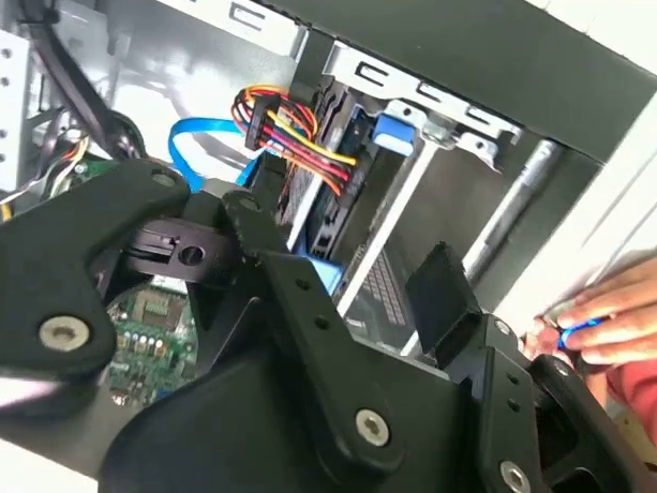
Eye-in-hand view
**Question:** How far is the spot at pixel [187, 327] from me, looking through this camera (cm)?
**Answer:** Roughly 39.8 cm.

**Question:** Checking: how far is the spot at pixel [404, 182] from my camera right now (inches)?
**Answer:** 7.5 in.

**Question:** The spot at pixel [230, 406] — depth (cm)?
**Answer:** It's about 6.3 cm away.

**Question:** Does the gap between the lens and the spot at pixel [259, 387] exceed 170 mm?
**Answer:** No.

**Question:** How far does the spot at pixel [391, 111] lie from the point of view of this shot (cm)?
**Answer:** About 17.0 cm from the camera.

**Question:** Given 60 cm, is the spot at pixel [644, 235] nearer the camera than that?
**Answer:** Yes.

